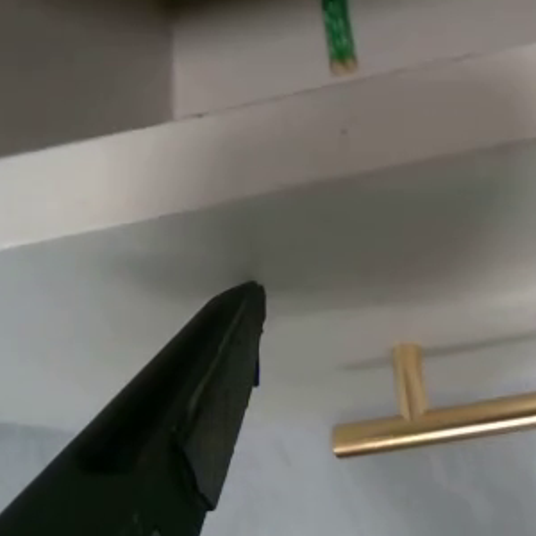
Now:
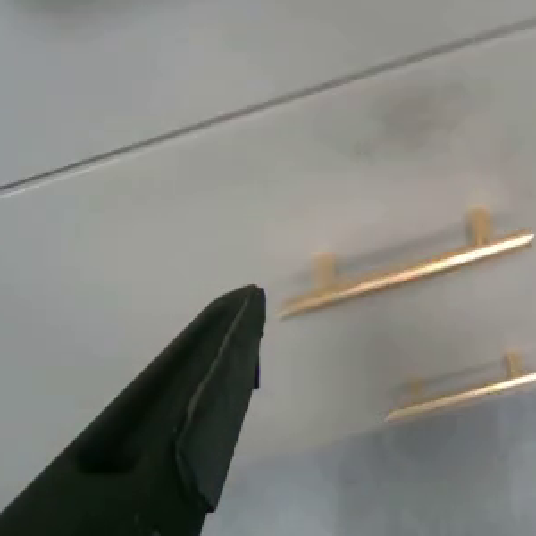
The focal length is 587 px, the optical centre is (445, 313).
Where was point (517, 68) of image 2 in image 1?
out of view
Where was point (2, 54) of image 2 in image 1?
out of view
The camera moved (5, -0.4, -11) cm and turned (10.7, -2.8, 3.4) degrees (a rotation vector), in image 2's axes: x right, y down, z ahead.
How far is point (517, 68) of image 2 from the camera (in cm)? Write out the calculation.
Match in image 1: out of view, so can't triangulate
Depth by eye ≈ 23.9 cm
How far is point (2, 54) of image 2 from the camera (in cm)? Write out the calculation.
Match in image 1: out of view, so can't triangulate
Depth by eye ≈ 19.3 cm
